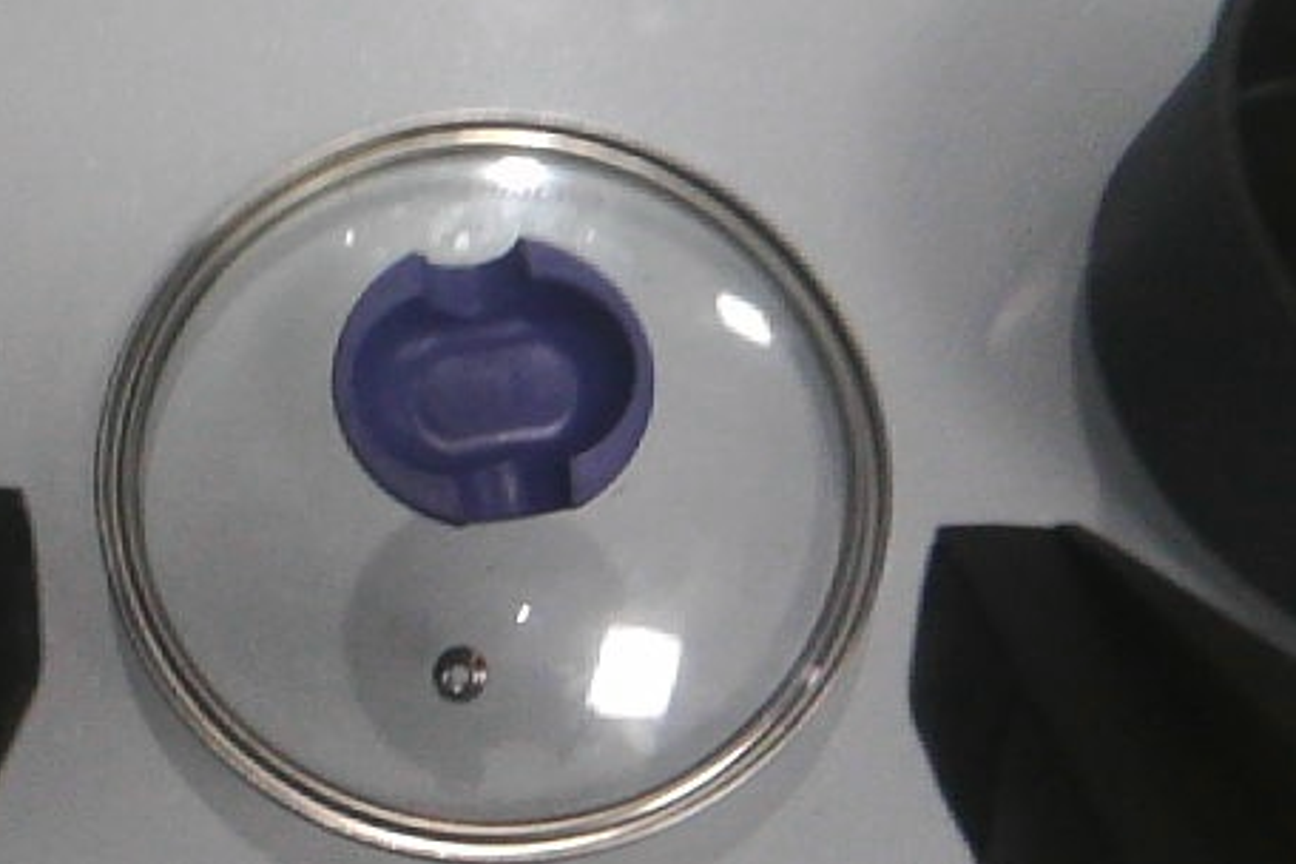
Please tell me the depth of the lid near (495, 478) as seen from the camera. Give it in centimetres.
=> approx. 25.9 centimetres
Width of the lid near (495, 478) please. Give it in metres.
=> approx. 0.172 metres
